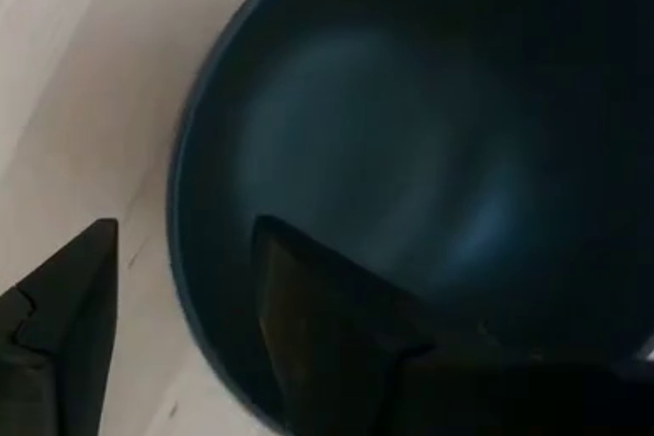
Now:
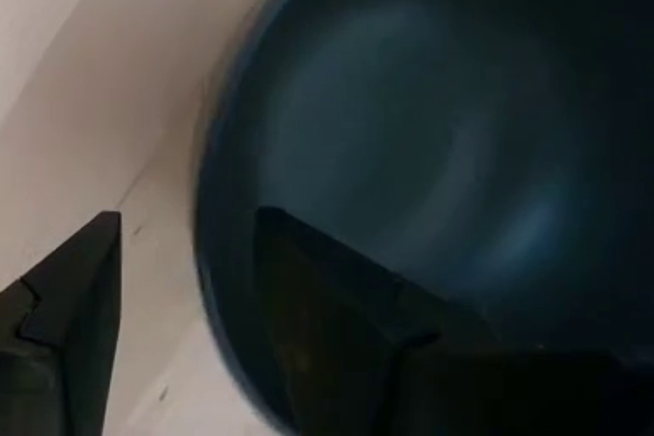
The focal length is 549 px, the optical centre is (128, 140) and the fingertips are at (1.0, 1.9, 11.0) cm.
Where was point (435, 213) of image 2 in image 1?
[403, 213]
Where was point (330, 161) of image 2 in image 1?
[299, 176]
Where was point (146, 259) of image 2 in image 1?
[141, 299]
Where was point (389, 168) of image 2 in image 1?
[355, 176]
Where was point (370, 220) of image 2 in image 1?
[343, 227]
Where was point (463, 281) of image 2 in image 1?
[433, 282]
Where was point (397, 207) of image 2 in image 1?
[367, 211]
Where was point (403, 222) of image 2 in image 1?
[374, 225]
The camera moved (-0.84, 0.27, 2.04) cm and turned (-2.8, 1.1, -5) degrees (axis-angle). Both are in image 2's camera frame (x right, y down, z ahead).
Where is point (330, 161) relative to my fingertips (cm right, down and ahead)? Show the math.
In image 1: (299, 176)
Lens distortion: small
With the camera's turn undone = (299, 176) rotated by (2.8, -1.1, 5) degrees = (284, 163)
Parallax in x = 284 - 330 = -46 px
Pixels from centre = 284 - 128 = 156 px
Depth = (focal length × move right - pixels from centre × move ahead) / parallax = (549 × (-0.84) - 156 × 2.04) / (-46) = (-461.16 - 318.24) / (-46) = -779.4 / (-46) = 16.9 cm
Right of the camera = (x - centre x) × depth / focal length = (330 - 128) × 16.9 / 549 = 6.2 cm
Down from the camera = (y - centre y) × depth / focal length = (161 - 140) × 16.9 / 549 = 0.6 cm
Offset = (right, down, depth) - fingertips = (6.2, 0.6, 16.9) - (1.0, 1.9, 11.0) = (5.2, -1.3, 5.9) cm
Would closing now pinch that exact spot? no
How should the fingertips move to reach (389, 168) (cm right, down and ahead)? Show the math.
In image 1: (355, 176)
Lens distortion: small
With the camera's turn undone = (355, 176) rotated by (2.8, -1.1, 5) degrees = (339, 168)
Parallax in x = 339 - 389 = -50 px
Pixels from centre = 339 - 128 = 211 px
Depth = (focal length × move right - pixels from centre × move ahead) / parallax = (549 × (-0.84) - 211 × 2.04) / (-50) = (-461.16 - 430.44) / (-50) = -891.6 / (-50) = 17.8 cm
Right of the camera = (x - centre x) × depth / focal length = (389 - 128) × 17.8 / 549 = 8.5 cm
Down from the camera = (y - centre y) × depth / focal length = (168 - 140) × 17.8 / 549 = 0.9 cm
Offset = (right, down, depth) - fingertips = (8.5, 0.9, 17.8) - (1.0, 1.9, 11.0) = (7.5, -1.0, 6.8) cm
Would closing now pinch that exact spot? no
